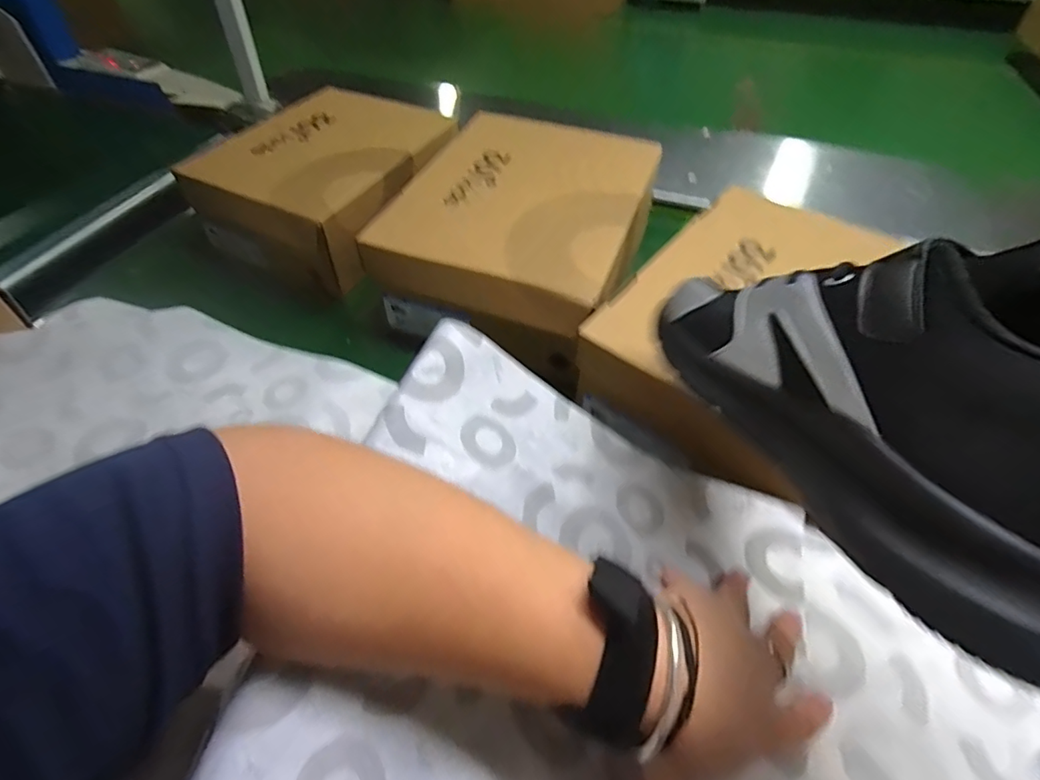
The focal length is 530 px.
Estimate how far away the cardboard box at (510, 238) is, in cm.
59.6
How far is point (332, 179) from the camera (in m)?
0.632
